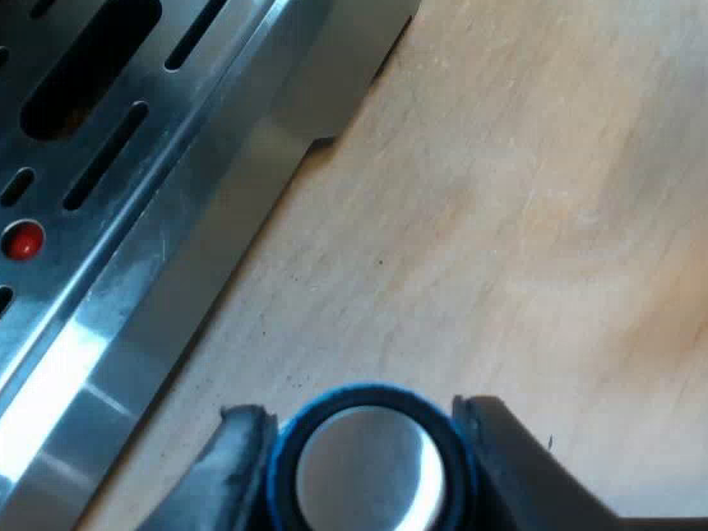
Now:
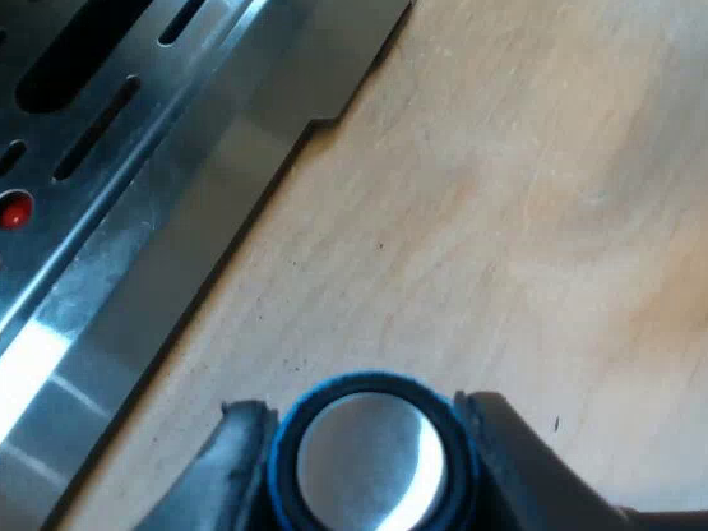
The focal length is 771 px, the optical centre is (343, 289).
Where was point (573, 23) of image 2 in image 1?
[570, 36]
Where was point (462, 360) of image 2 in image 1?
[460, 379]
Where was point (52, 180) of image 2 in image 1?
[63, 210]
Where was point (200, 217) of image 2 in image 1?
[208, 244]
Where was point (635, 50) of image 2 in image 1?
[631, 65]
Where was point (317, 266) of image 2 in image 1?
[318, 282]
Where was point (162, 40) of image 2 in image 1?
[168, 65]
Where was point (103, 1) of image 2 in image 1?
[107, 20]
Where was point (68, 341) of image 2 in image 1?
[83, 374]
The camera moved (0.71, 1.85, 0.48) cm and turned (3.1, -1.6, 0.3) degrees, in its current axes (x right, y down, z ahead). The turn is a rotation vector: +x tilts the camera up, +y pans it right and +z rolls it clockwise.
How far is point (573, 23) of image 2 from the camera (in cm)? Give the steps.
In image 1: (570, 36)
Lens distortion: small
Corrected for the turn = (570, 36) rotated by (-3.1, 1.6, -0.3) degrees = (589, 78)
Disparity in y = 78 - 23 = 55 px
Pixels from centre = 78 - 289 = -211 px
Depth = (focal length · move down - pixels from centre · move ahead) / disparity = (771 · 1.85 - (-211) · 0.48) / 55 = (1426.35 - (-101.28)) / 55 = 1527.63 / 55 = 27.8 cm
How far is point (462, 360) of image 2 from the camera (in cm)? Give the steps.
In image 1: (460, 379)
Lens distortion: small
Corrected for the turn = (460, 379) rotated by (-3.1, 1.6, -0.3) degrees = (484, 421)
Disparity in y = 421 - 360 = 61 px
Pixels from centre = 421 - 289 = 132 px
Depth = (focal length · move down - pixels from centre · move ahead) / disparity = (771 · 1.85 - 132 · 0.48) / 61 = (1426.35 - 63.36) / 61 = 1362.99 / 61 = 22.3 cm
